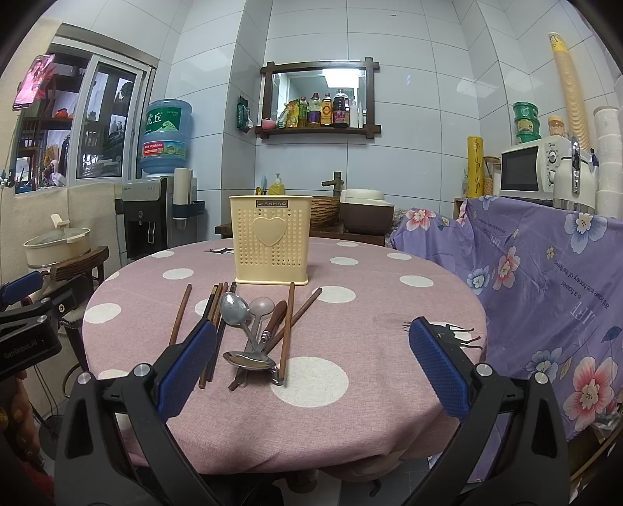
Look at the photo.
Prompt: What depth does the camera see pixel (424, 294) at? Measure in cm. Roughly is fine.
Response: 39

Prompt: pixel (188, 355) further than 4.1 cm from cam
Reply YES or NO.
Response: YES.

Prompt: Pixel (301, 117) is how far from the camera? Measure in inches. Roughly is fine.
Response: 50

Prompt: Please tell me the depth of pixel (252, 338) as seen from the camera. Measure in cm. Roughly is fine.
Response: 25

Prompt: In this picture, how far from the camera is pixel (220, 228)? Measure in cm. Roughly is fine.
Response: 109

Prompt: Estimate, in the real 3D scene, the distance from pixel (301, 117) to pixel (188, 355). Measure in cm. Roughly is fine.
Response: 145

